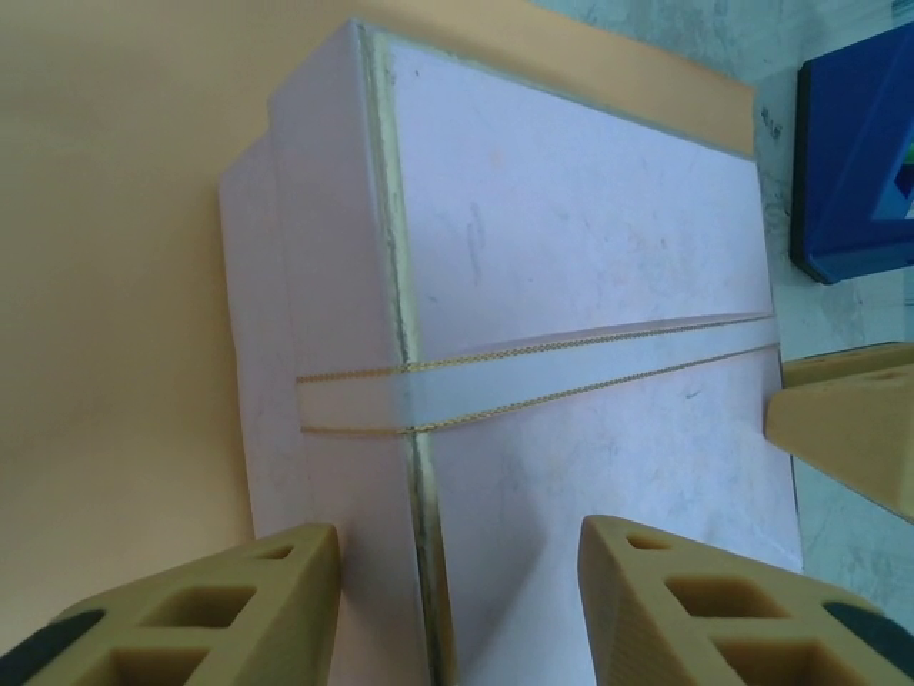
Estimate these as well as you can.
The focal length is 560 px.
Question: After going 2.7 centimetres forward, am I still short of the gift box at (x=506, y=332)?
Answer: No.

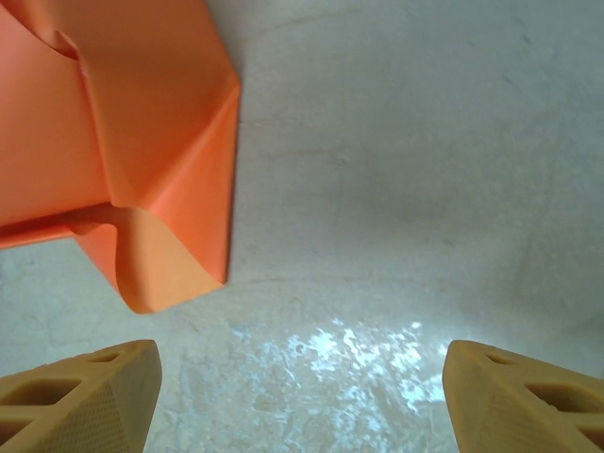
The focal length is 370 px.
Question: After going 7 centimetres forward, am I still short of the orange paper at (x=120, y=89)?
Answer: No.

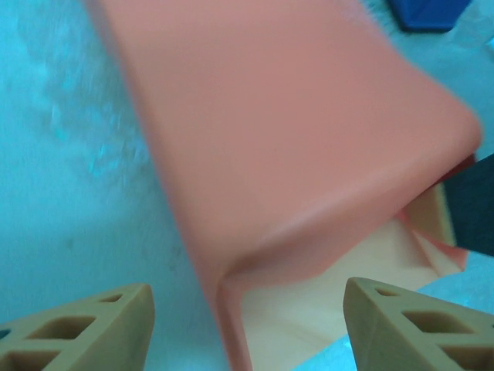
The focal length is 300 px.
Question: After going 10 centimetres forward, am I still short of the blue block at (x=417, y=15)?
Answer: Yes.

